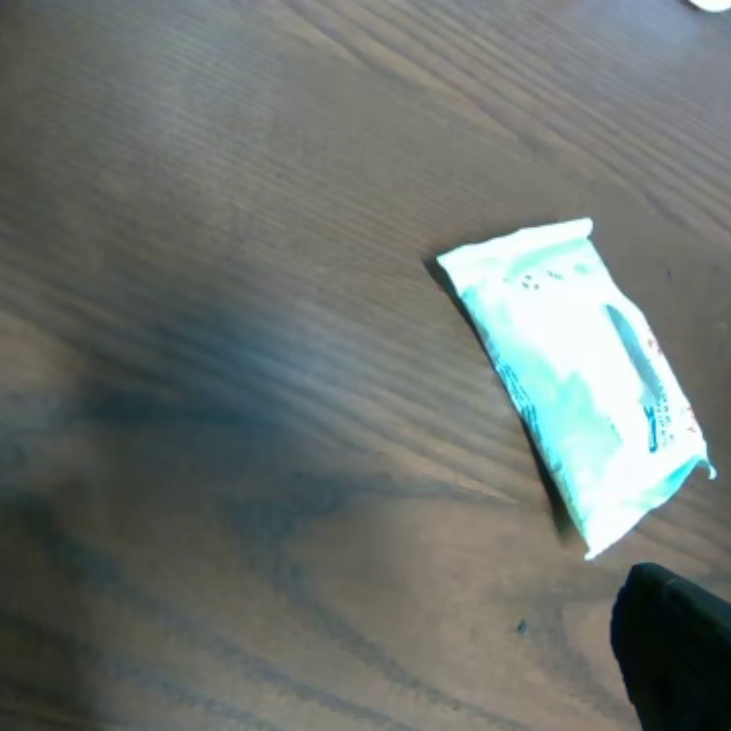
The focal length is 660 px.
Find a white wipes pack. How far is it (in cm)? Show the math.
Pixel: (581, 366)
Endpoints: (514, 234), (652, 508)
Span in the image = √((652 − 514)² + (508 − 234)²) = 307 px
True span ≈ 11.9 cm
Depth = focal length × true span / span in the image = 660 × 11.9 / 307 = 25.6 cm
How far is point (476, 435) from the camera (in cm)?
24.7
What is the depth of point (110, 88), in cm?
23.5
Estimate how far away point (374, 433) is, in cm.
23.0
